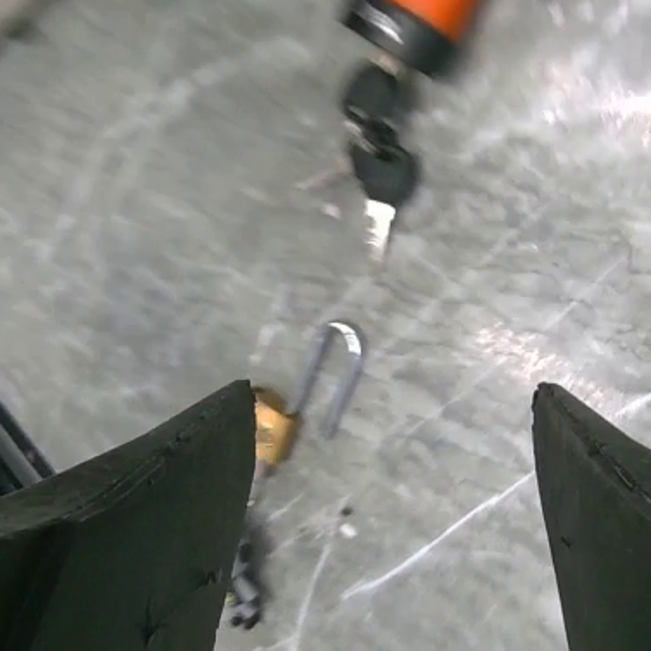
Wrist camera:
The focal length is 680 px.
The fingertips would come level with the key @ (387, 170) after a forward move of 0.136 meters.
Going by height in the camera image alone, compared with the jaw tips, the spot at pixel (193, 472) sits lower.
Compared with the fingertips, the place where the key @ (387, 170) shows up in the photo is higher.
